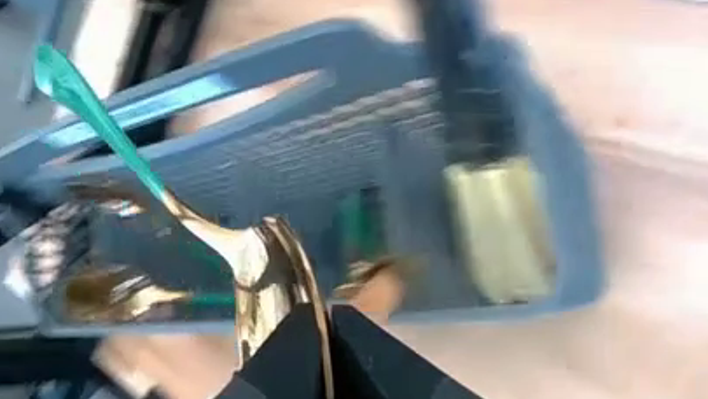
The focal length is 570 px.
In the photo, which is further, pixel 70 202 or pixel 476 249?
pixel 70 202

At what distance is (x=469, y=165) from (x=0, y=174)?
0.249 meters

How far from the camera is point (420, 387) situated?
0.072 metres

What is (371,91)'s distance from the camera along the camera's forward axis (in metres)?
0.223

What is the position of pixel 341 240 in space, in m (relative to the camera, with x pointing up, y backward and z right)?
(-0.027, -0.367, -0.009)

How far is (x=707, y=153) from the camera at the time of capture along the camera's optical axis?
305mm

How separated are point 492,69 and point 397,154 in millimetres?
69

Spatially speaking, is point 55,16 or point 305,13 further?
point 55,16

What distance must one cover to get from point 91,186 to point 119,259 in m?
0.049

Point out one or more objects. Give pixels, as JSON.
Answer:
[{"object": "green-handled spoon", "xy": [175, 205]}]

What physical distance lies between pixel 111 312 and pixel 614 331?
10.63 inches

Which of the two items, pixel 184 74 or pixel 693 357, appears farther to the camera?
pixel 693 357

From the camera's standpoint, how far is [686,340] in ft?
0.971

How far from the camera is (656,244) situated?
1.012 ft

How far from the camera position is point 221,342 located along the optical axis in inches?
17.22

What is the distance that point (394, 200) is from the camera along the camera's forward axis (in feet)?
0.789

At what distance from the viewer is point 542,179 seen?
7.74 inches

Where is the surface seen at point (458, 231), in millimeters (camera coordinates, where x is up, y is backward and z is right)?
(-16, -277, 48)
